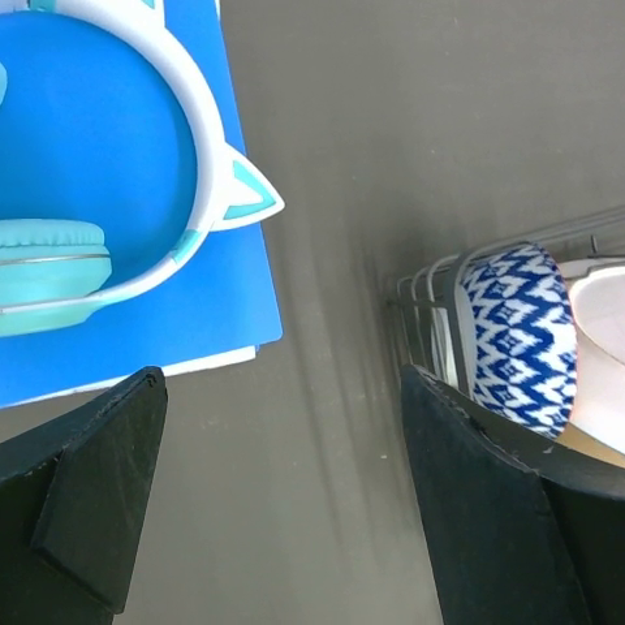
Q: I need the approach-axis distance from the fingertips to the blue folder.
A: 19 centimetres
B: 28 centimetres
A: A: 19 centimetres
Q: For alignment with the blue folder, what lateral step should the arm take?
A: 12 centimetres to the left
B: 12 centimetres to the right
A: A: 12 centimetres to the left
